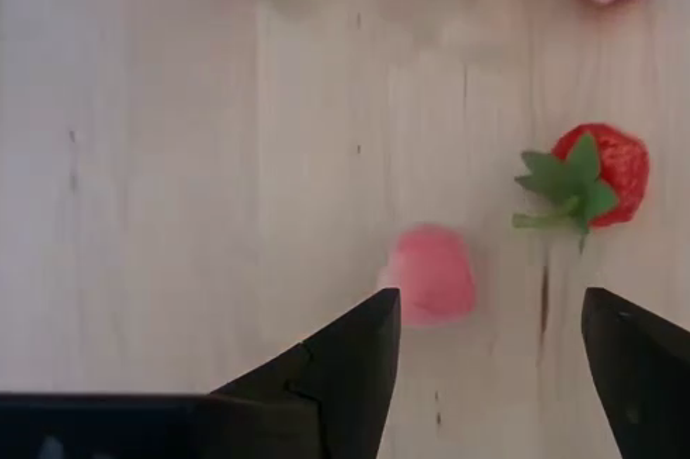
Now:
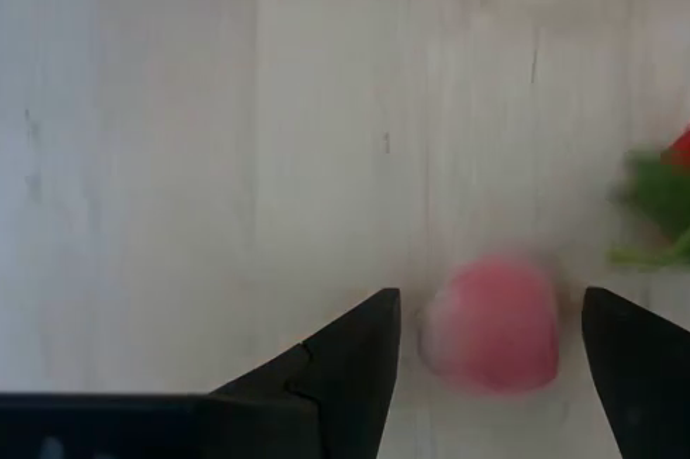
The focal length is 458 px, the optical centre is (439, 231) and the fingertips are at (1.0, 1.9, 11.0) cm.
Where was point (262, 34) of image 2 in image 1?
[262, 64]
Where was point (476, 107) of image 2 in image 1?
[423, 119]
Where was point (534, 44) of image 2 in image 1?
[464, 73]
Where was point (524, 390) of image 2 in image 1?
[455, 316]
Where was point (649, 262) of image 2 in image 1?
[539, 223]
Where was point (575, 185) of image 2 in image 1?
[491, 173]
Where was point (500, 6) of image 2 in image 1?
[442, 45]
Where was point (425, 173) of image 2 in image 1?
[386, 169]
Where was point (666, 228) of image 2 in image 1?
[548, 199]
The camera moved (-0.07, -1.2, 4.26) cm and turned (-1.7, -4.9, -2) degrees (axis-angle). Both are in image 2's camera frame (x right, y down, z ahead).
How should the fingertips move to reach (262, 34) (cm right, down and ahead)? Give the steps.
In image 1: (262, 64)
Lens distortion: small
Without the rotation = (262, 64) rotated by (1.7, 4.9, 2) degrees = (310, 48)
Parallax in x = 310 - 262 = 48 px
Pixels from centre = 310 - 439 = -129 px
Depth = (focal length * move right - pixels from centre * move ahead) / parallax = (458 * (-0.07) - (-129) * 4.26) / 48 = (-32.06 - (-549.54)) / 48 = 517.48 / 48 = 10.8 cm
Right of the camera = (x - centre x) * depth / focal length = (262 - 439) * 10.8 / 458 = -4.2 cm
Down from the camera = (y - centre y) * depth / focal length = (34 - 231) * 10.8 / 458 = -4.6 cm
Offset = (right, down, depth) - fingertips = (-4.2, -4.6, 10.8) - (1.0, 1.9, 11.0) = (-5.2, -6.5, -0.2) cm
Between the fingers? no
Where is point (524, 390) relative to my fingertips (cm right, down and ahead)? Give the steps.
In image 1: (455, 316)
Lens distortion: small
Without the rotation = (455, 316) rotated by (1.7, 4.9, 2) degrees = (491, 304)
Parallax in y = 304 - 390 = -86 px
Pixels from centre = 304 - 231 = 73 px
Depth = (focal length * move down - pixels from centre * move ahead) / parallax = (458 * (-1.2) - 73 * 4.26) / (-86) = (-549.6 - 310.98) / (-86) = -860.58 / (-86) = 10.0 cm
Right of the camera = (x - centre x) * depth / focal length = (524 - 439) * 10.0 / 458 = 1.9 cm
Down from the camera = (y - centre y) * depth / focal length = (390 - 231) * 10.0 / 458 = 3.5 cm
Offset = (right, down, depth) - fingertips = (1.9, 3.5, 10.0) - (1.0, 1.9, 11.0) = (0.9, 1.6, -1.0) cm
Between the fingers? maybe
